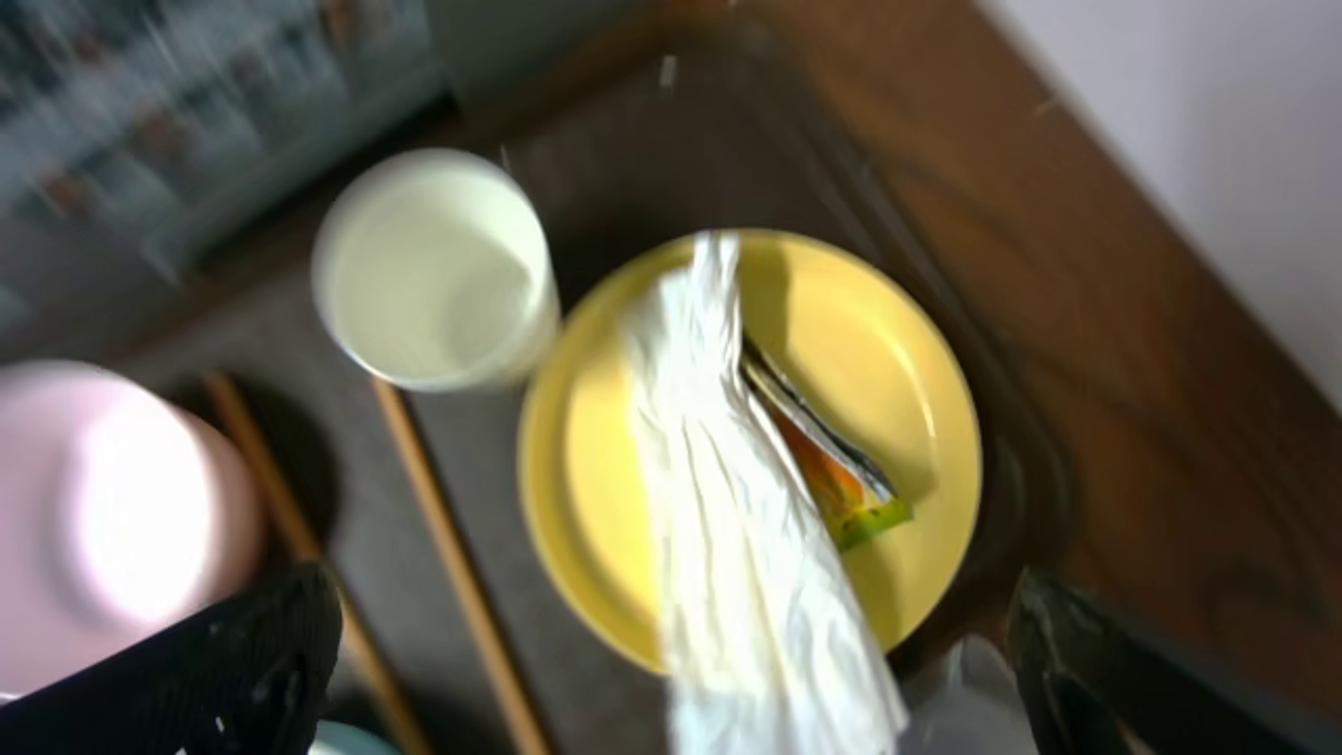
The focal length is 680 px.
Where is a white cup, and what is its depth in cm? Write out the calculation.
Position in the image: (430, 265)
Endpoints: (314, 291), (546, 253)
Span in pixels = √((546 - 314)² + (291 - 253)²) = 235 px
Actual span ≈ 8.0 cm
Depth = focal length · actual span / span in pixels = 680 · 8.0 / 235 = 23.1 cm
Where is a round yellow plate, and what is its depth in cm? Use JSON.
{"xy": [835, 324], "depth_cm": 31.0}
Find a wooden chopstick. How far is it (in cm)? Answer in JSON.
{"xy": [286, 514], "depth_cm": 30.6}
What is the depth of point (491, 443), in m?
0.308
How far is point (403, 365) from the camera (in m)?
0.243
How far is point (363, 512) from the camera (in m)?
0.305
